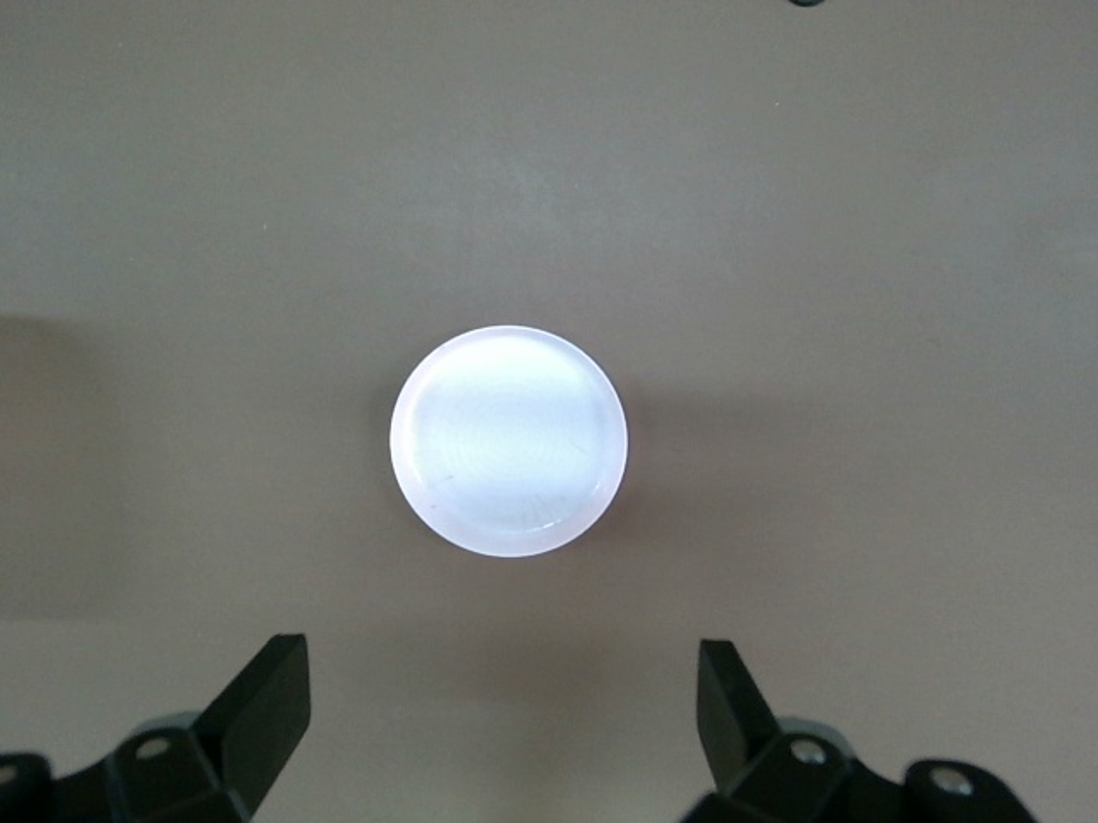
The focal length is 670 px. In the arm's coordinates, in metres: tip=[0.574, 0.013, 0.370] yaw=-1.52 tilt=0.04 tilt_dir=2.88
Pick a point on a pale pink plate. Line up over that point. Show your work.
Pale pink plate: at (508, 439)
Going straight down, the gripper lands at: (540, 419)
Offset right in the image ~ -0.025 m
Offset up in the image ~ -0.017 m
Image right, in the arm's axes = (cos(yaw), sin(yaw)) = (cos(-1.52), sin(-1.52)) = (0.051, -0.999)
Image up, in the arm's axes = (-sin(yaw), cos(yaw)) = (0.999, 0.051)
Move = offset right * image right + offset up * image up = -0.025 * (0.051, -0.999) + (-0.017) * (0.999, 0.051) = (-0.018, 0.024) m
Target = tip + move = (0.574, 0.013) + (-0.018, 0.024) = (0.556, 0.037) m
Length of the move = sqrt((-0.018)**2 + 0.024**2) = 0.030 m
Lined up already (within 0.02 m)? 0.030 >= 0.02, so no
